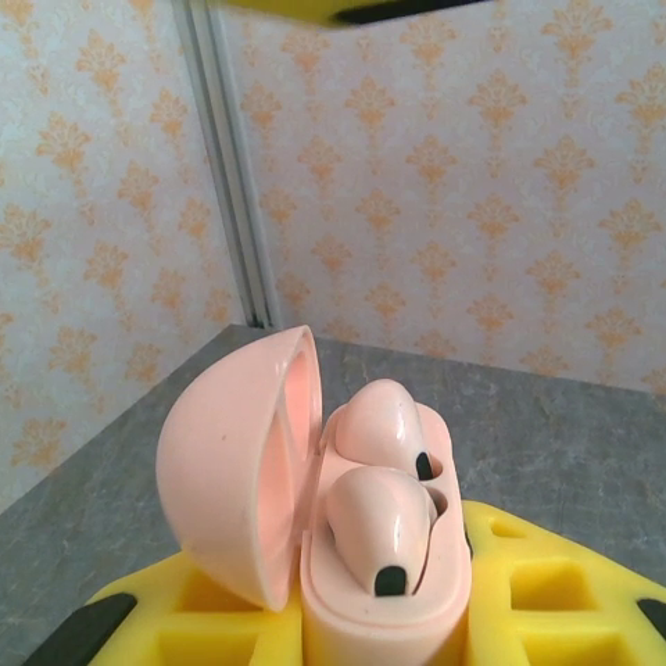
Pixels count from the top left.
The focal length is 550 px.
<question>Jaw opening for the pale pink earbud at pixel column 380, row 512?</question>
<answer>It's about 1.1 cm across.</answer>
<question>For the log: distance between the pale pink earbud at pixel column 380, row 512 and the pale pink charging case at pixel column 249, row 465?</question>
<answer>I'd say 1.6 cm.</answer>
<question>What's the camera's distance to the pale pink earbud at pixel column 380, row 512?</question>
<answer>Maybe 6.0 cm.</answer>
